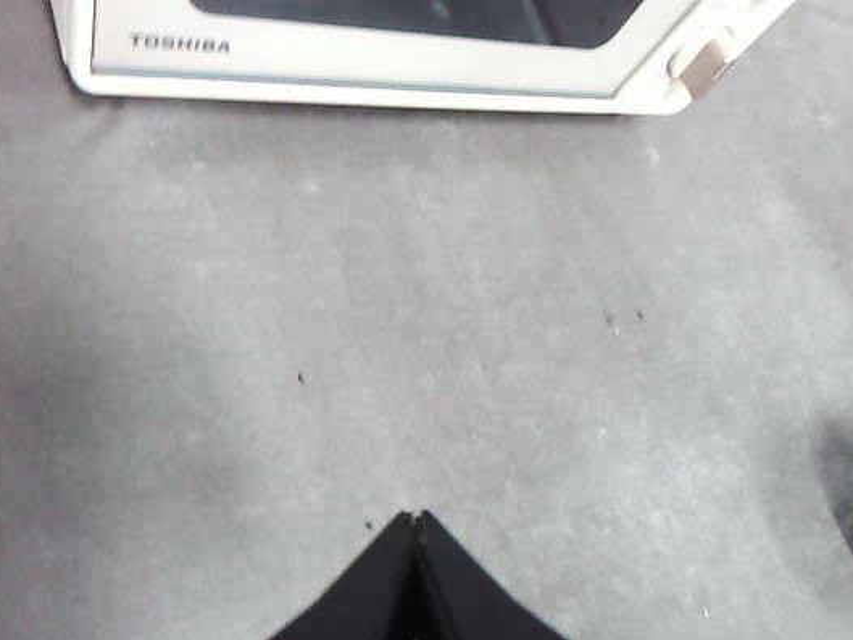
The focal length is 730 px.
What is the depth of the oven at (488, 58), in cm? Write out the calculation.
Actual size ≈ 34.1 cm
Opposite edges: (62, 58), (736, 58)
Size in pixels = 736 - 62 = 674 px
Distance from the camera = focal length * actual size / size in pixels = 730 * 34.1 / 674 = 36.9 cm
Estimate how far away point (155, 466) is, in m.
0.290
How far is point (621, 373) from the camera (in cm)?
40.9
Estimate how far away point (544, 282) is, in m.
0.410
